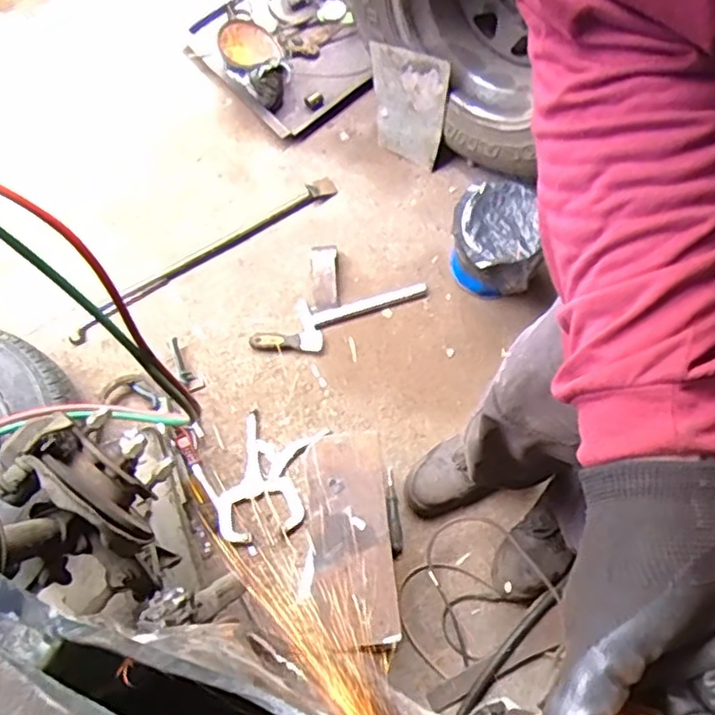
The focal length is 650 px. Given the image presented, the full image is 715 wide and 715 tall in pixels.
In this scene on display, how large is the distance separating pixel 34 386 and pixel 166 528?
0.368 meters

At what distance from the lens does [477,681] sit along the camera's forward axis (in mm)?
1164

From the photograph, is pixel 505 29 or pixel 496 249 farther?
pixel 505 29

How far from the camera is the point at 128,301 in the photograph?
1.408 meters

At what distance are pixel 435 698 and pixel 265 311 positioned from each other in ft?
2.754

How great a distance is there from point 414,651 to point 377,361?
577 millimetres

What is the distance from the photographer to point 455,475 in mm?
1226

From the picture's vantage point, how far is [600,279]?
0.319 metres

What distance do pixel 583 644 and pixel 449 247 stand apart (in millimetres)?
1268

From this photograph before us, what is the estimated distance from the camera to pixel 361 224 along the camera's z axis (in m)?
1.511

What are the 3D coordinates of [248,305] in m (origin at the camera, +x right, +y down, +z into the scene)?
(-0.243, -0.116, 1.438)

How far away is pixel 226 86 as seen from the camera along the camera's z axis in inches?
64.01

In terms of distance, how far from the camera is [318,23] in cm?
178.4

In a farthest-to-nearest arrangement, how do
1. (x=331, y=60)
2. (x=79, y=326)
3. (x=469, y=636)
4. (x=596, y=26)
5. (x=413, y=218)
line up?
(x=331, y=60), (x=413, y=218), (x=79, y=326), (x=469, y=636), (x=596, y=26)

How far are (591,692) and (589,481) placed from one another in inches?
3.62

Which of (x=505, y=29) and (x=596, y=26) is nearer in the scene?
(x=596, y=26)

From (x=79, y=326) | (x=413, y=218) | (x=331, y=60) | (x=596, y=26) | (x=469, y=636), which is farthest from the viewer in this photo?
(x=331, y=60)

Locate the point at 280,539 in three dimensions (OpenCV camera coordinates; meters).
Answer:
(-0.152, 0.358, 1.265)

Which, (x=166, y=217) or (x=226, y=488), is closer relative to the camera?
(x=226, y=488)

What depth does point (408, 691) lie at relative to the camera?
3.843ft

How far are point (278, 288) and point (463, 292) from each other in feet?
1.362

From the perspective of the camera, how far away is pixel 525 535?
47.51 inches

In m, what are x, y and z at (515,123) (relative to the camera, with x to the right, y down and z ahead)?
(0.328, -0.487, 1.363)
